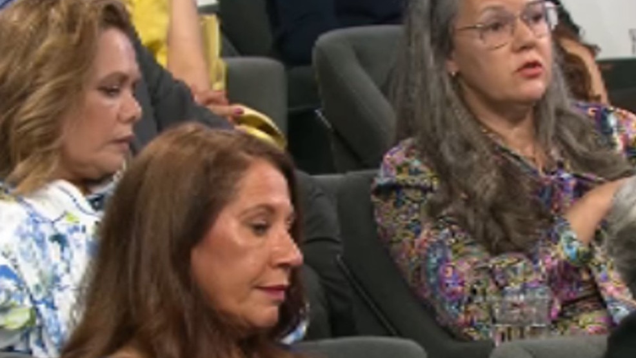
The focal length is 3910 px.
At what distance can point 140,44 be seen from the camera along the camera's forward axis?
7.45 meters

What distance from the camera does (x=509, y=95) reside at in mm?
6814

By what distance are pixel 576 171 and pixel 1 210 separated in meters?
1.45

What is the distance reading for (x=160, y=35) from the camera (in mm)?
8349

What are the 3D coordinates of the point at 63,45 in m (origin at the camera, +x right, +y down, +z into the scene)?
(-0.38, -0.20, 5.89)

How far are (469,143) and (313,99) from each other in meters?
2.66

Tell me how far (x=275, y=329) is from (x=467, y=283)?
1.53 meters

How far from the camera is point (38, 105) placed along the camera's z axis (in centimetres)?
579

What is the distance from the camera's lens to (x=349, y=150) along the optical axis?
8.48 metres

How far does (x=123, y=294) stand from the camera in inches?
177

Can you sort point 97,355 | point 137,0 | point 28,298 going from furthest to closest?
point 137,0, point 28,298, point 97,355

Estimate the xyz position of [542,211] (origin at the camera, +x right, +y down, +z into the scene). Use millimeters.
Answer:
(378, 56, 6600)

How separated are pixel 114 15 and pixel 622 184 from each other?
969 mm

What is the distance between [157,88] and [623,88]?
96.7 inches

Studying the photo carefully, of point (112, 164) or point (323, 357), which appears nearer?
point (323, 357)

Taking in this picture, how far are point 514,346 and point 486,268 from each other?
3.76 feet

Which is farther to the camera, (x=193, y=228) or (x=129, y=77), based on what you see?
(x=129, y=77)

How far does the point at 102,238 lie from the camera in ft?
15.0

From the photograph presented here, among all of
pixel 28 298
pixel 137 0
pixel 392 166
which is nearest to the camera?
pixel 28 298

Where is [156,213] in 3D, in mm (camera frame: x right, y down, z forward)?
(-185, 40, 4488)

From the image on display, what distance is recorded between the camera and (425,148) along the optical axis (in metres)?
6.71

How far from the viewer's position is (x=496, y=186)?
21.5 ft

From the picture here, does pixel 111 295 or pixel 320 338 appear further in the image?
pixel 320 338
